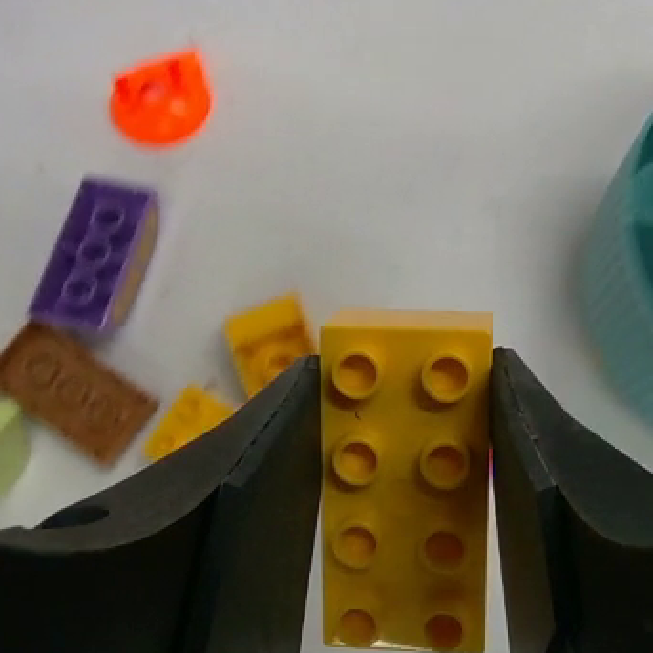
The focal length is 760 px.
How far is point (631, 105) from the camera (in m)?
0.373
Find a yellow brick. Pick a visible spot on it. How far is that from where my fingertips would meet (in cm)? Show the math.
Where the fingertips would meet: pixel (408, 368), depth ≈ 14.9 cm
Yellow brick: pixel (403, 375), depth ≈ 13.7 cm
Ahead = object depth − fingertip depth = 13.7 − 14.9 = -1.2 cm
Right of the fingertips ≈ -0.1 cm
Down from the fingertips ≈ 0.0 cm
Distance = √(ahead² + right² + down²) = √((-1.2)² + (-0.1)² + 0.0²) = 1.2 cm
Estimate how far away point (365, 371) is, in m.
0.138
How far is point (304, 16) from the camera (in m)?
0.381
